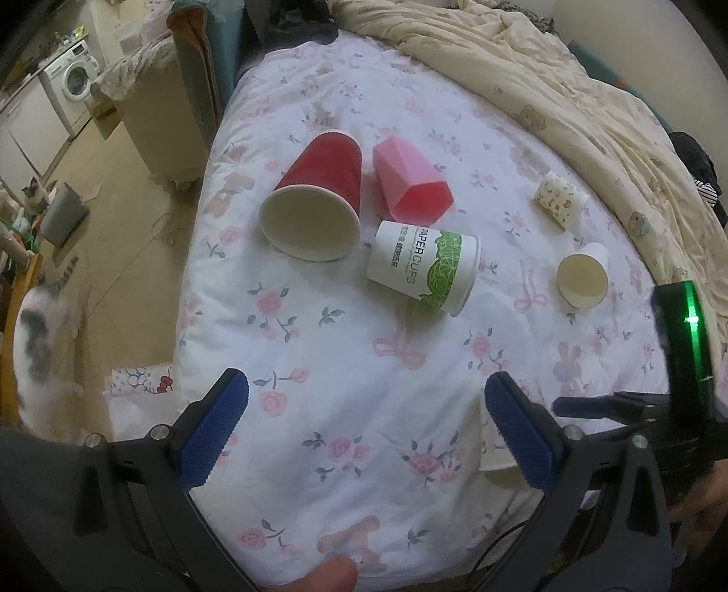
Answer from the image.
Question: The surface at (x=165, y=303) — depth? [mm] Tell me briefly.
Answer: The surface at (x=165, y=303) appears at a camera distance of 677 mm.

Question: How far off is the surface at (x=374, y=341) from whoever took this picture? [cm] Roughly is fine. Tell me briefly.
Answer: From the lens, the surface at (x=374, y=341) is about 23 cm away.

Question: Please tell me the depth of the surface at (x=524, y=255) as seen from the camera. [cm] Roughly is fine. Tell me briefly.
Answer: From the viewpoint of this photo, the surface at (x=524, y=255) is 30 cm away.

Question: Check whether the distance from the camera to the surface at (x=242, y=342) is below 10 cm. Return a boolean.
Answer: false

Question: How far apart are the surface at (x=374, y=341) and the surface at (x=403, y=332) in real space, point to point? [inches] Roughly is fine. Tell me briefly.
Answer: The straight-line distance between the surface at (x=374, y=341) and the surface at (x=403, y=332) is 1 in.

